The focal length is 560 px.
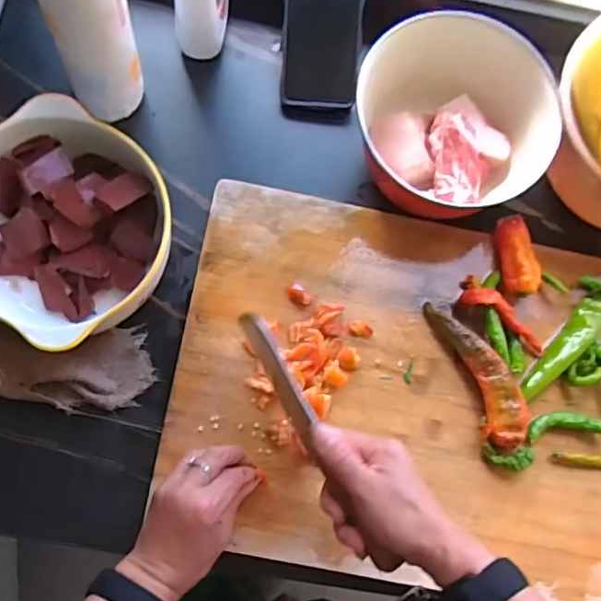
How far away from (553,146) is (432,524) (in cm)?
36.7

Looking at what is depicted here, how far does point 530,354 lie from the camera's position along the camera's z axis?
1.786ft

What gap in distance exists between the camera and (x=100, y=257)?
1.724 feet

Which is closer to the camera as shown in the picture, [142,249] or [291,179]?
[142,249]

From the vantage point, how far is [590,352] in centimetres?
53.0

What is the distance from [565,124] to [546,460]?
0.300 m

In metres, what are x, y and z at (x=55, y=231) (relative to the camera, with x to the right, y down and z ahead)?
(-0.215, -0.053, 0.513)

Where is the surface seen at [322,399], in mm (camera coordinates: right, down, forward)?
(19, 92, 494)

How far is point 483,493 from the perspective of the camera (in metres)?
0.494

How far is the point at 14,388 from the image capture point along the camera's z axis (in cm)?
48.7

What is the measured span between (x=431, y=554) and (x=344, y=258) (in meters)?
0.295

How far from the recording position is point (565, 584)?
47.2 centimetres

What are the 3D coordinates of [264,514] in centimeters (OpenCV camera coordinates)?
(-3.2, 19.0, 46.8)

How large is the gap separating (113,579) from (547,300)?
0.464 meters

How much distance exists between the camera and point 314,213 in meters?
0.571

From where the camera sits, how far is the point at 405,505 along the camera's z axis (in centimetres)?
35.9

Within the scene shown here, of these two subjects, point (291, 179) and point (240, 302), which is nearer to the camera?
point (240, 302)

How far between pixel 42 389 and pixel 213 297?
0.176m

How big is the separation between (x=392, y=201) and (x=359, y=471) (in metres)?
0.297

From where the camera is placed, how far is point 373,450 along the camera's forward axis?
15.59 inches
